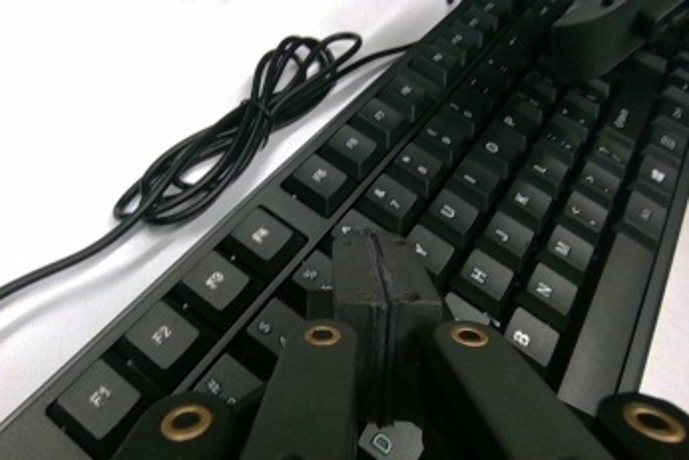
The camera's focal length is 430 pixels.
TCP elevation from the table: 3.2 centimetres.
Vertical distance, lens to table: 13.0 centimetres.
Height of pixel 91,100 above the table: 0.0 centimetres.
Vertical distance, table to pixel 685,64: 1.6 centimetres.
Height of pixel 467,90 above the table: 2.1 centimetres.
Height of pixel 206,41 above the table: 0.0 centimetres.
